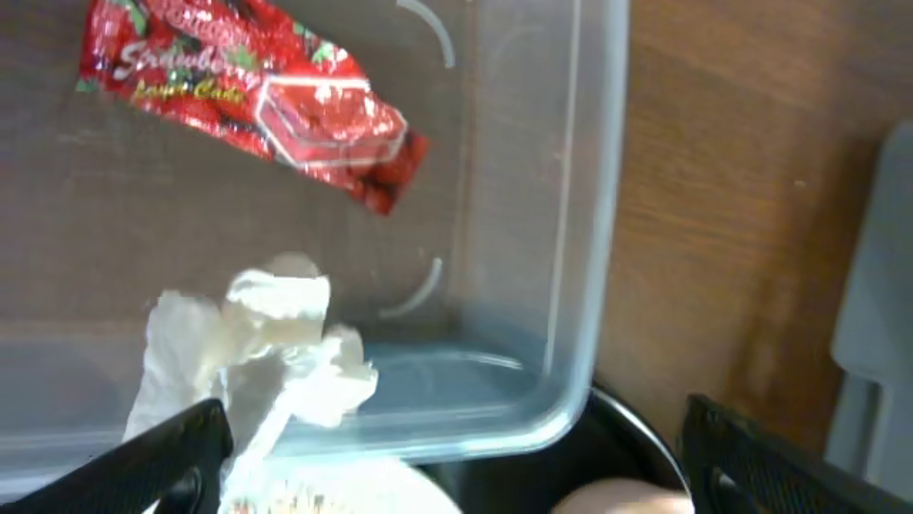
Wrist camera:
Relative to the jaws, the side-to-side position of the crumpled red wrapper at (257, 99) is 75 millimeters to the left.
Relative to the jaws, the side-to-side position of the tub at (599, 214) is 41 millimeters to the right.
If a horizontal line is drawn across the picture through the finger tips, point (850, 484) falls below it.
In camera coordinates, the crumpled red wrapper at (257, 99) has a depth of 175 millimeters.
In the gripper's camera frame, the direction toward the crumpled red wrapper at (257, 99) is up.
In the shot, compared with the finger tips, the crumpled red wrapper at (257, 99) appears higher.
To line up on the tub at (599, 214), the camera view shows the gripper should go up.
